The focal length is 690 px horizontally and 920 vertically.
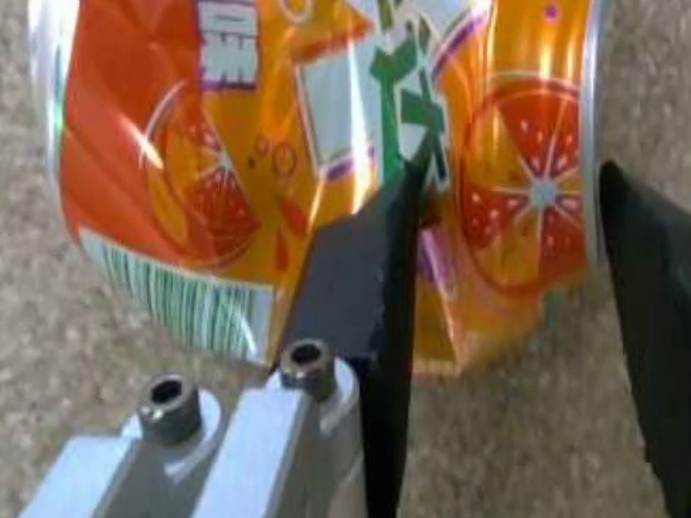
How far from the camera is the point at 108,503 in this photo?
0.079 meters

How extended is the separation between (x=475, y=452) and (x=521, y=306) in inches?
1.57

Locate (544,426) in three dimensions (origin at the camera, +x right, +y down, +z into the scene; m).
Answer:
(0.048, 0.030, 0.162)

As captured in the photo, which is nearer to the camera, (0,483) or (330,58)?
(330,58)

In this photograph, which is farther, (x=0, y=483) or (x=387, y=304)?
(x=0, y=483)

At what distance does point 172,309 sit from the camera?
0.477ft

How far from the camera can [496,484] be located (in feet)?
0.527

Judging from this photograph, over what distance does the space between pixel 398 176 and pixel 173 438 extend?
0.054 m

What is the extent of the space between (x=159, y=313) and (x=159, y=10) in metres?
0.045

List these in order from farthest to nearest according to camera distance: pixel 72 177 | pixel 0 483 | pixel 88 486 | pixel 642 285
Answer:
pixel 0 483 → pixel 72 177 → pixel 642 285 → pixel 88 486

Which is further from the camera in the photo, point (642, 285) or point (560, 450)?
point (560, 450)

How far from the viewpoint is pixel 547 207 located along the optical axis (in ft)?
0.407

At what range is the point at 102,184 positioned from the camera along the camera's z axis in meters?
0.142

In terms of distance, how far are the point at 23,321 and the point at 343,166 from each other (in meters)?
0.106

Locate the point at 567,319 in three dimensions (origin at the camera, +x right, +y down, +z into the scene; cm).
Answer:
(5.5, 1.1, 16.6)

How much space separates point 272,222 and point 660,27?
0.382 ft

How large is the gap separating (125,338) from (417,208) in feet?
0.310

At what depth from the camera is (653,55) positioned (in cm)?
17.7

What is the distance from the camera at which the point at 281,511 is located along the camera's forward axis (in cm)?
7.0

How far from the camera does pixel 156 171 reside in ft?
0.454

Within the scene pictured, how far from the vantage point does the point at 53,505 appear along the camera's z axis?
0.258 ft

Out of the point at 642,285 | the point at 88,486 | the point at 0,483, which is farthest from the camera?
the point at 0,483

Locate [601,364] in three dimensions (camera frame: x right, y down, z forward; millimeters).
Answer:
(62, 19, 162)
